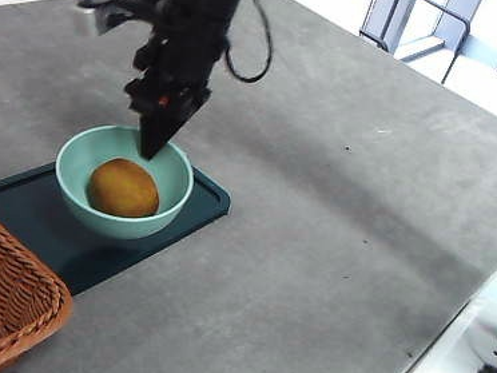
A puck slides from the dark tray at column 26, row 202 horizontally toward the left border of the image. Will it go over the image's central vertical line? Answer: no
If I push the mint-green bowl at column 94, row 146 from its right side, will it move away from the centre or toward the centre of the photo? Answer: away from the centre
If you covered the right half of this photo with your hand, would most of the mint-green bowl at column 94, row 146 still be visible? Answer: yes
